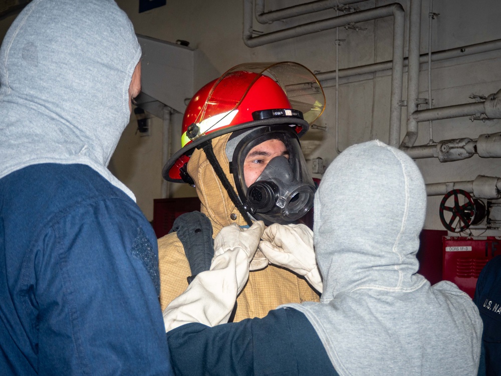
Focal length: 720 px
Which would the camera see as farther away: the spot at pixel (499, 124) or the spot at pixel (122, 109)?
Options: the spot at pixel (499, 124) | the spot at pixel (122, 109)
=> the spot at pixel (499, 124)
Which is nearer to us in this shot, the white firefighting glove near (217, 279) or the full-face respirator mask?
Options: the full-face respirator mask | the white firefighting glove
=> the white firefighting glove
The red firefighter helmet is how far from the camera?
Options: 1.62 metres | 0.97 metres
=> 1.62 metres
The white firefighting glove near (217, 279) from the spot at pixel (499, 124), distance?
Options: 2.40 metres | 1.51 metres
=> 1.51 metres
